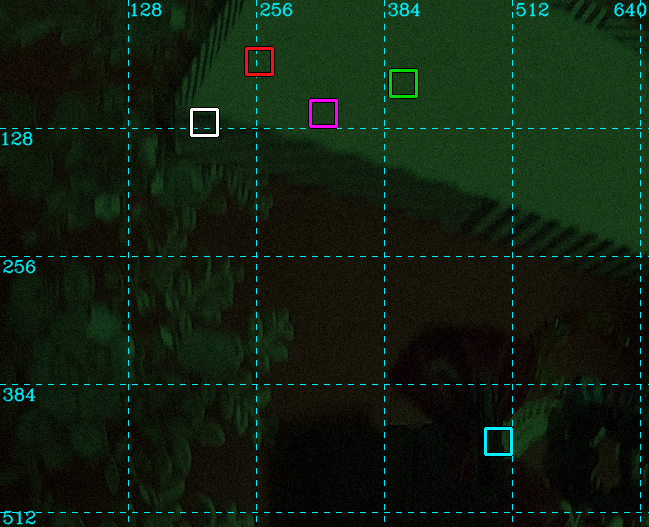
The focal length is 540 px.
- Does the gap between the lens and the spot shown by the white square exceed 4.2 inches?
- yep
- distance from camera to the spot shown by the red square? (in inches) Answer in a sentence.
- The range from the camera to the spot shown by the red square is 11.3 inches.
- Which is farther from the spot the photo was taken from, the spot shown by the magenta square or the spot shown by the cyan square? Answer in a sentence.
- Of the spot shown by the magenta square and the spot shown by the cyan square, the one sitting further away is the spot shown by the magenta square.
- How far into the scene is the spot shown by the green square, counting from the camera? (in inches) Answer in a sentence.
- The spot shown by the green square is at a depth of 11.9 inches.
